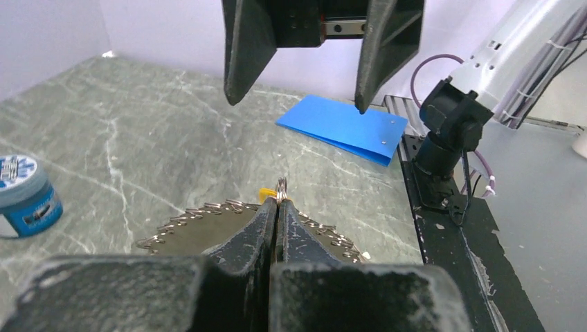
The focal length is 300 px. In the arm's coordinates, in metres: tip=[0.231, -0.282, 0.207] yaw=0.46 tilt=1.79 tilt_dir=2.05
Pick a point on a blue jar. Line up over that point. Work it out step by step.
Blue jar: pixel (31, 209)
Where the gripper would land: below the image
Gap right in the image ≈ -0.258 m
Gap up in the image ≈ 0.112 m
Image right, in the arm's axes = (cos(yaw), sin(yaw)) = (cos(0.46), sin(0.46)) = (0.896, 0.444)
Image up, in the arm's axes = (-sin(yaw), cos(yaw)) = (-0.444, 0.896)
Move = gap right * image right + gap up * image up = -0.258 * (0.896, 0.444) + 0.112 * (-0.444, 0.896) = (-0.281, -0.014) m
New position = tip + move = (0.231, -0.282) + (-0.281, -0.014) = (-0.050, -0.296) m
Length of the move = sqrt((-0.281)^2 + (-0.014)^2) = 0.281 m
Lined up before the move (within 0.02 m)? 0.281 >= 0.02, so no
